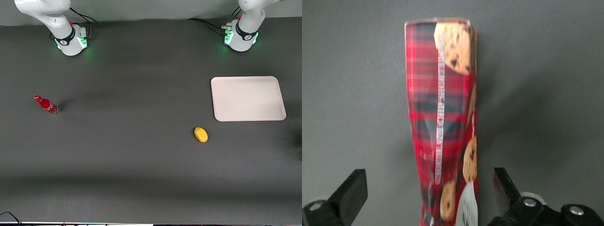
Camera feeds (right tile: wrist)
Operator: Relative to the claw's center line in the wrist camera, how far up or down is the box at pixel (442, 119)?
[a] 4.0 cm up
[b] 4.0 cm down
Robot: a
Operator: Could you work out how far sideways the hand has to go to line up with the box at pixel (442, 119), in centimeters?
Robot: 1.0 cm right.
